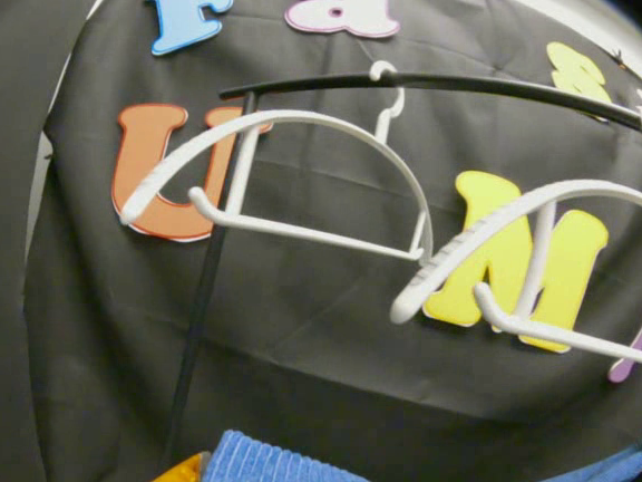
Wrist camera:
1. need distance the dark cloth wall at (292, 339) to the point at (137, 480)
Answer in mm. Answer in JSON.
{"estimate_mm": 613}
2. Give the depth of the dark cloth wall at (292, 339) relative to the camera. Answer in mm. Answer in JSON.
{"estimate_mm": 558}
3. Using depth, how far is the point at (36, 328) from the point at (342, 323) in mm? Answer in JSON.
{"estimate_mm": 644}
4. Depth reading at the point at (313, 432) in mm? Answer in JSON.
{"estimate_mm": 554}
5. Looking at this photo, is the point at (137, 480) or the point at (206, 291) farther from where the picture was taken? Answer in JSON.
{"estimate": "point at (137, 480)"}
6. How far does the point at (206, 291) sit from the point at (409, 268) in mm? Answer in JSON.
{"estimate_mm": 320}
